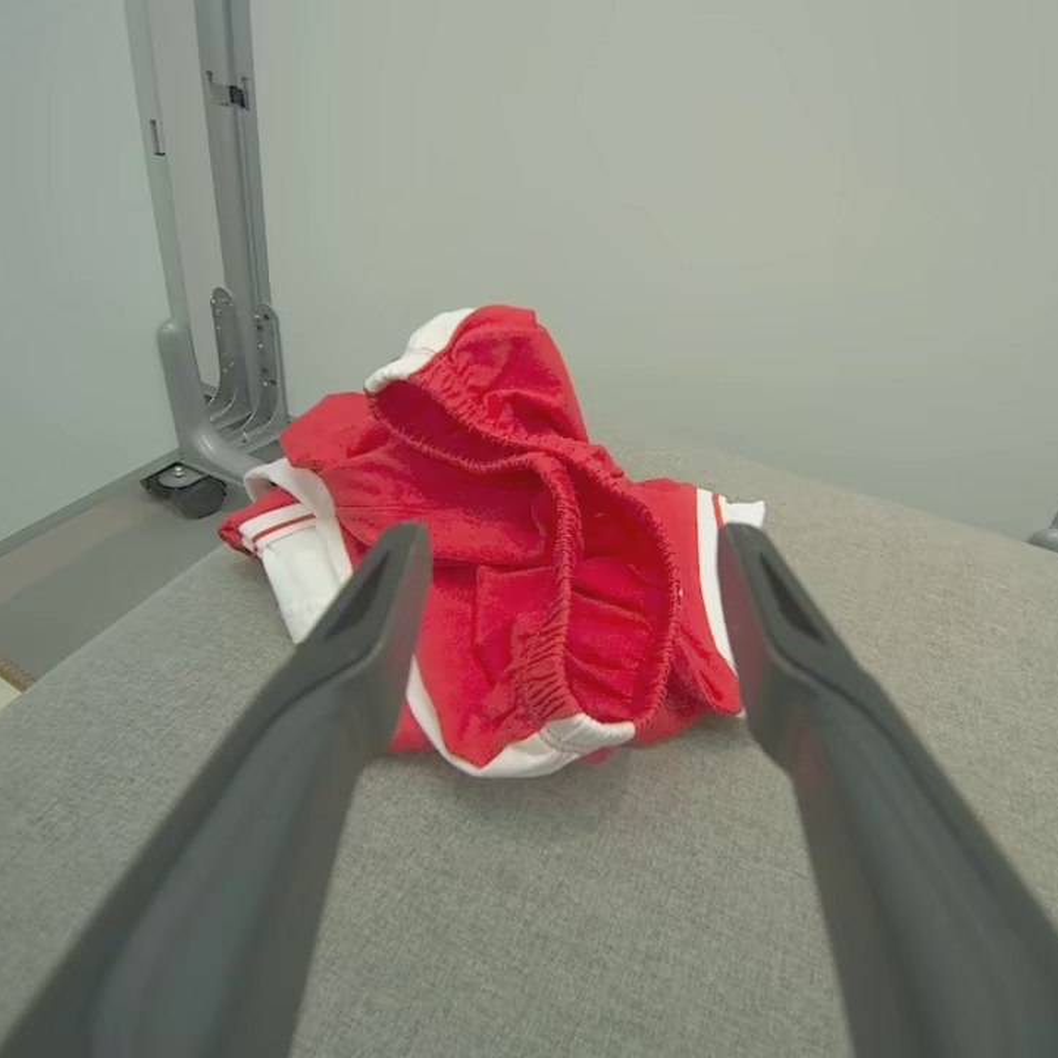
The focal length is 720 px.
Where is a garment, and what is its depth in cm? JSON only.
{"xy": [600, 592], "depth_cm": 27.5}
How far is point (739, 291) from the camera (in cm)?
72.9
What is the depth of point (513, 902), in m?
0.224
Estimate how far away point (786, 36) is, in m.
0.611
